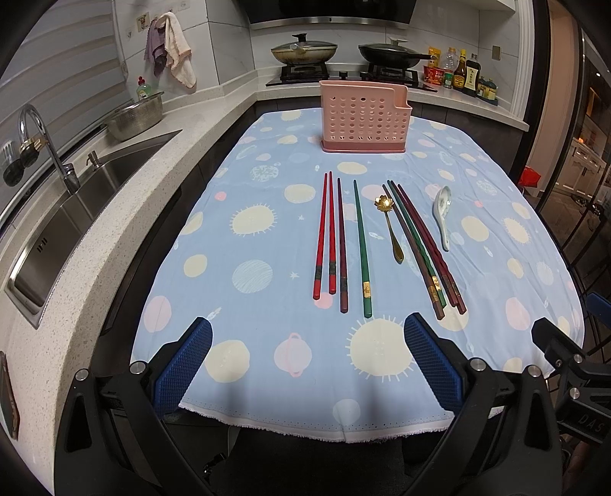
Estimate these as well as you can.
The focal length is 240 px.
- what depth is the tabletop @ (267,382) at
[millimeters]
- It's 185 mm away.
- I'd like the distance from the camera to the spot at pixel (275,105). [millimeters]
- Depth: 806 mm.
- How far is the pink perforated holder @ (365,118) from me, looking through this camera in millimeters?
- Roughly 398 mm.
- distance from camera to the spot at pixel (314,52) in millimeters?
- About 773 mm.
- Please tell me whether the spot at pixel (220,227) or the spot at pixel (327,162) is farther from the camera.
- My answer is the spot at pixel (327,162).
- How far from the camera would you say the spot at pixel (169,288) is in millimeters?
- It's about 257 mm away.
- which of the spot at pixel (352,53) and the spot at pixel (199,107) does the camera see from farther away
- It would be the spot at pixel (352,53).
